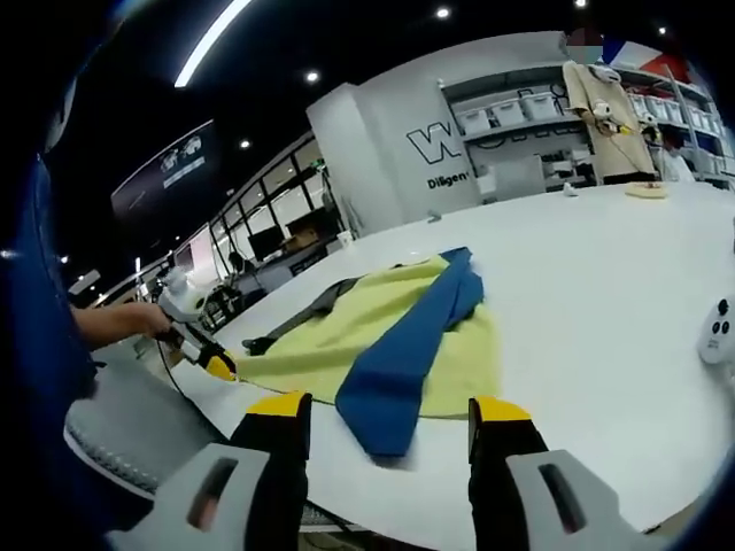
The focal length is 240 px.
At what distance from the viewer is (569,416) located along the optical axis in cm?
11.3

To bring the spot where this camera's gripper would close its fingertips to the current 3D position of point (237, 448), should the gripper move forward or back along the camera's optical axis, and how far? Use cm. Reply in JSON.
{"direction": "back", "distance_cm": 7.4}

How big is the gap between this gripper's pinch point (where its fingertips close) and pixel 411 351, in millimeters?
107

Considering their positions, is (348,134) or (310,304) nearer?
(310,304)

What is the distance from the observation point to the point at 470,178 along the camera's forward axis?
2.428m

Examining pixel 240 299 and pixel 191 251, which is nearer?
pixel 191 251

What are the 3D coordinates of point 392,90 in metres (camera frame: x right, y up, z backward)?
(0.133, 2.433, -2.236)

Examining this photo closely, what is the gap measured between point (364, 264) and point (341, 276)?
8.2cm

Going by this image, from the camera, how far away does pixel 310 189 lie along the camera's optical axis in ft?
12.571

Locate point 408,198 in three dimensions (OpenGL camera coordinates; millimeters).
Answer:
(333, 1115, -2838)

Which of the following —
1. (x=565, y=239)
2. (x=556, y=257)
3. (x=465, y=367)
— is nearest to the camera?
(x=465, y=367)

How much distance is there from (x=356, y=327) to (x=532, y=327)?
24.2 cm

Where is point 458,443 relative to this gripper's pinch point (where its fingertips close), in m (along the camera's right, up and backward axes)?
(0.043, -0.054, -0.011)

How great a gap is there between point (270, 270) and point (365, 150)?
1750 millimetres

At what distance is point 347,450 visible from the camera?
0.164 m

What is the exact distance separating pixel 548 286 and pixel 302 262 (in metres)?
2.545

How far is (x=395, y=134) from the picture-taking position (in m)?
2.513

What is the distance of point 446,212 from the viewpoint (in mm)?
2739

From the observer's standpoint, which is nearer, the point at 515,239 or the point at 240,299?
the point at 515,239

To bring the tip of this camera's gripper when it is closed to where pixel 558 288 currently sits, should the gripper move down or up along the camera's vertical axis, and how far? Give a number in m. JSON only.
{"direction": "up", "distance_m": 0.055}

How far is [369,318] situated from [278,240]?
10.543 ft

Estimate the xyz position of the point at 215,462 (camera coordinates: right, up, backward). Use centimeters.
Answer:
(-4.9, -5.2, -4.5)

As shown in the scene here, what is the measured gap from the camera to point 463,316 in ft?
0.909

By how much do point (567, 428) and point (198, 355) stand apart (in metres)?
0.446

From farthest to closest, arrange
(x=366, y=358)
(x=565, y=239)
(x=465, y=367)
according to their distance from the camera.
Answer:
(x=565, y=239) > (x=366, y=358) > (x=465, y=367)

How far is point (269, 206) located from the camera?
14.344 ft

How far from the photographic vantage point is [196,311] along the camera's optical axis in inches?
12.32
